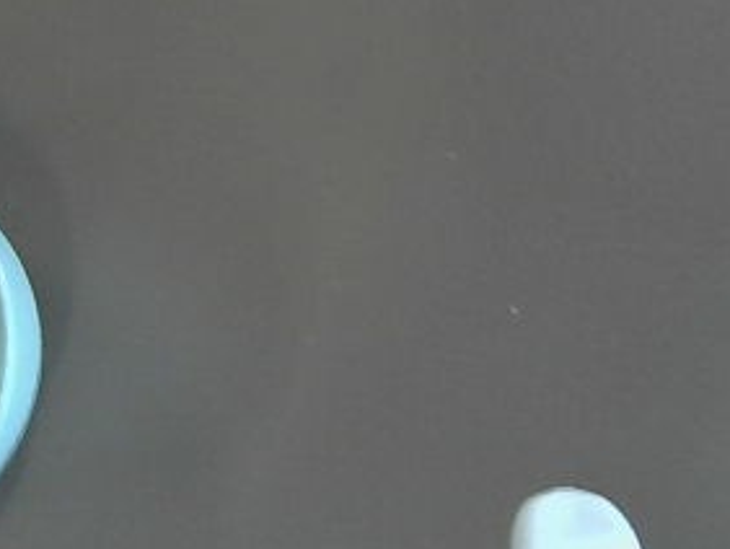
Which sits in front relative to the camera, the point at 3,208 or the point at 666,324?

The point at 666,324.

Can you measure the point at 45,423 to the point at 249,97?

Around 0.13 m.

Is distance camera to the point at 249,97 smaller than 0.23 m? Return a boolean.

False

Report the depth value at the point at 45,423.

Around 0.43 m.

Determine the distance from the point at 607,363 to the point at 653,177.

Around 0.06 m.

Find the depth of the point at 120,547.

Around 0.42 m.

